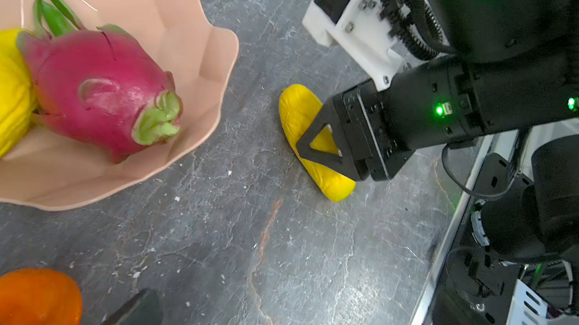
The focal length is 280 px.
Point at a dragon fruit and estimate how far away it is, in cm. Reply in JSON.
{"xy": [108, 100], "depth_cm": 18.7}
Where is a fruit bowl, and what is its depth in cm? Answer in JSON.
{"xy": [54, 173], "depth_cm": 21.3}
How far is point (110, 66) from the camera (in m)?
0.191
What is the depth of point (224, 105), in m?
0.310
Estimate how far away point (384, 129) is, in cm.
20.1
